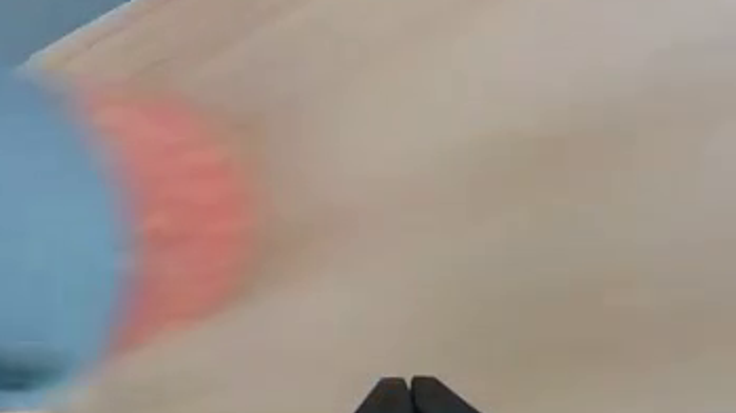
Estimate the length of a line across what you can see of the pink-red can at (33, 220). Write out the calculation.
True size ≈ 5.8 cm
Opposite edges: (33, 79), (33, 405)
Apparent size = 405 - 79 = 326 px
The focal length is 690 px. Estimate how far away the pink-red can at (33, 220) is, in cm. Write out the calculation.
Depth = focal length * true size / apparent size = 690 * 5.8 / 326 = 12.3 cm
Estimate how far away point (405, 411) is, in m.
0.090
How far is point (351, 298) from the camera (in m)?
0.168
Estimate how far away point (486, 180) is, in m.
0.156
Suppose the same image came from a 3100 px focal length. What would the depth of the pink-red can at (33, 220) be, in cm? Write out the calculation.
Depth = focal length * true size / apparent size = 3100 * 5.8 / 326 = 55.2 cm
